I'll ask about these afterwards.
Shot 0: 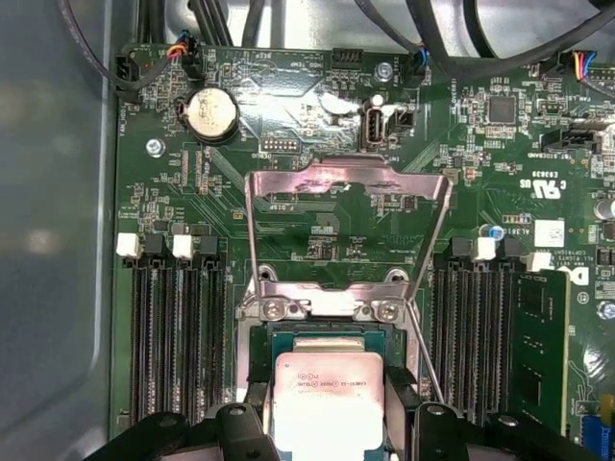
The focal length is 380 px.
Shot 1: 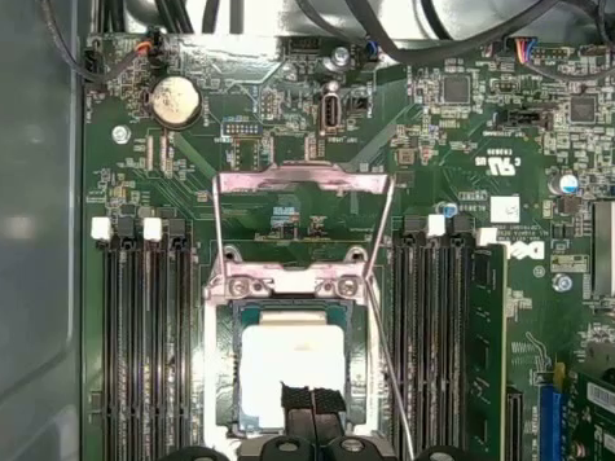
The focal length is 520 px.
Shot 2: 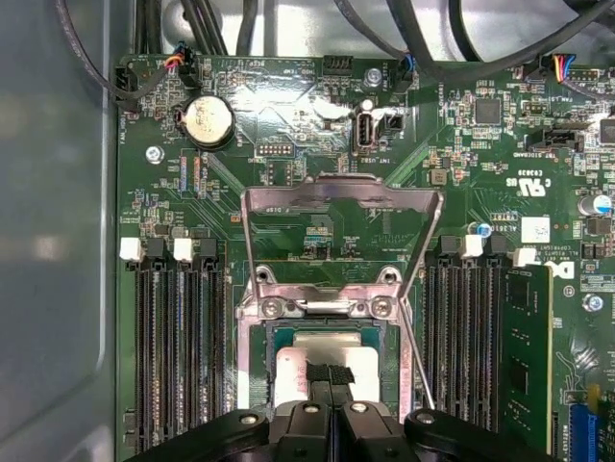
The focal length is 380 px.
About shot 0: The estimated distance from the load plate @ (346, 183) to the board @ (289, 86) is 0.05 meters.
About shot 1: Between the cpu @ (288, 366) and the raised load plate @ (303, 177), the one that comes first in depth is the raised load plate.
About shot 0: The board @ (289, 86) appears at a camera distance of 0.16 meters.
